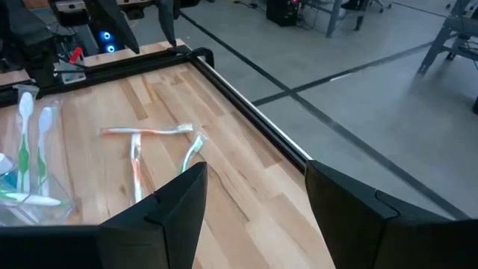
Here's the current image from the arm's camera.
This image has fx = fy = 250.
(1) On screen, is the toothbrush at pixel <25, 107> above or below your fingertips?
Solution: above
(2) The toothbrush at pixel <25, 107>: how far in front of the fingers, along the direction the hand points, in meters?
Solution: 0.208 m
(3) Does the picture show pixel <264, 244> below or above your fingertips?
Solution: below
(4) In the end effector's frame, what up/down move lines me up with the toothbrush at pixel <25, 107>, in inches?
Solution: down 0.9 in
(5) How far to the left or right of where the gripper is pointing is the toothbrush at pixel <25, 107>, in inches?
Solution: left 11.2 in
